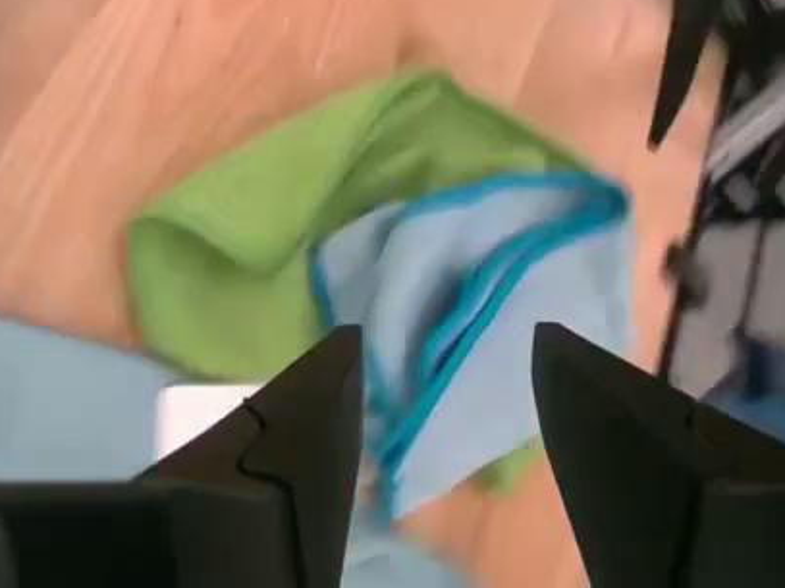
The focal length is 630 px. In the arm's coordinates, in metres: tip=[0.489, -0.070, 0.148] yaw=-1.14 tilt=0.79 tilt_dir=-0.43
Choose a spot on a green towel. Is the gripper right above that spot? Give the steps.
Green towel: pixel (400, 141)
Where the gripper would land: (183, 344)
Gap right in the picture ≈ 0.094 m
Gap up in the picture ≈ 0.089 m
Picture right, in the arm's axes = (cos(yaw), sin(yaw)) = (cos(-1.14), sin(-1.14)) = (0.418, -0.909)
Picture up, in the arm's axes = (-sin(yaw), cos(yaw)) = (0.909, 0.418)
Move = gap right × picture right + gap up × picture up = 0.094 × (0.418, -0.909) + 0.089 × (0.909, 0.418) = (0.120, -0.048) m
Goal = tip + move = (0.489, -0.070) + (0.120, -0.048) = (0.609, -0.118) m
Length of the move = √(0.120² + (-0.048)²) = 0.129 m
Lined up (within 0.02 m)? 0.129 ≥ 0.02, so no
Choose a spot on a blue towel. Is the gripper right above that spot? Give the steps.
Blue towel: pixel (477, 261)
Where the gripper would land: (183, 344)
Gap right in the picture ≈ 0.109 m
Gap up in the picture ≈ 0.033 m
Picture right, in the arm's axes = (cos(yaw), sin(yaw)) = (cos(-1.14), sin(-1.14)) = (0.418, -0.909)
Picture up, in the arm's axes = (-sin(yaw), cos(yaw)) = (0.909, 0.418)
Move = gap right × picture right + gap up × picture up = 0.109 × (0.418, -0.909) + 0.033 × (0.909, 0.418) = (0.076, -0.085) m
Goal = tip + move = (0.489, -0.070) + (0.076, -0.085) = (0.565, -0.155) m
Length of the move = √(0.076² + (-0.085)²) = 0.114 m
Lined up (within 0.02 m)? 0.114 ≥ 0.02, so no
